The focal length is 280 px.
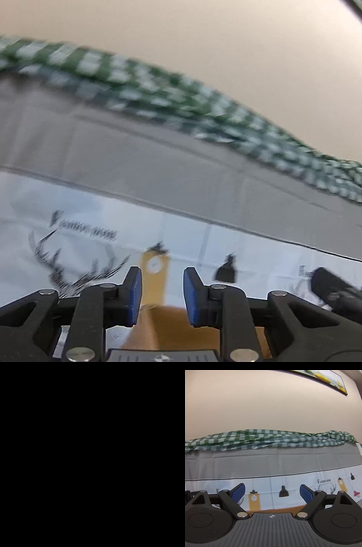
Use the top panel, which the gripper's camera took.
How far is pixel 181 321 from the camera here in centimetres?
33.9

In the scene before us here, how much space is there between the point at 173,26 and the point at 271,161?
0.450 m

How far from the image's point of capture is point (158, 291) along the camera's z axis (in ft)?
1.708

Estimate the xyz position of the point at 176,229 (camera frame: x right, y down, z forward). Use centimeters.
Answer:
(-0.9, 10.0, 56.3)

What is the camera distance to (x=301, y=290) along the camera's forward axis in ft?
2.158

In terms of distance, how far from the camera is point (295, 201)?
2.336ft

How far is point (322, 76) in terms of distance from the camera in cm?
88.5

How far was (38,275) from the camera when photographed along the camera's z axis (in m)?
0.425

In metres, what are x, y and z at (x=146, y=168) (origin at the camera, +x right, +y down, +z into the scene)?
(-0.069, -0.025, 0.549)

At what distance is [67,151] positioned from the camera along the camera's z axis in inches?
19.26

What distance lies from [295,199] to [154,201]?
1.307 feet

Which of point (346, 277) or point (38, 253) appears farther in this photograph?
point (346, 277)

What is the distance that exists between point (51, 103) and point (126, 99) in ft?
0.477

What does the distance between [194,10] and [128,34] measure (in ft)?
0.694

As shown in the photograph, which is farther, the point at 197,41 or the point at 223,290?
the point at 197,41

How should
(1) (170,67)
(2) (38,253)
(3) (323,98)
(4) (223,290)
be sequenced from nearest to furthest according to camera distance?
(4) (223,290) < (2) (38,253) < (1) (170,67) < (3) (323,98)

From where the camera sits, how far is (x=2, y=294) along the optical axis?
0.364m

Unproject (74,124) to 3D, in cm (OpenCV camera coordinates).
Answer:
(-19.9, -11.0, 49.4)

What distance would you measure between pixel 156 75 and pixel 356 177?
0.781m

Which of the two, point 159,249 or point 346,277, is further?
point 346,277

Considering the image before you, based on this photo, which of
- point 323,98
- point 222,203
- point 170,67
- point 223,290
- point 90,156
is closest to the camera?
point 223,290

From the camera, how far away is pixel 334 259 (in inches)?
29.51

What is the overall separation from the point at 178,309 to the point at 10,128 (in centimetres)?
42.3
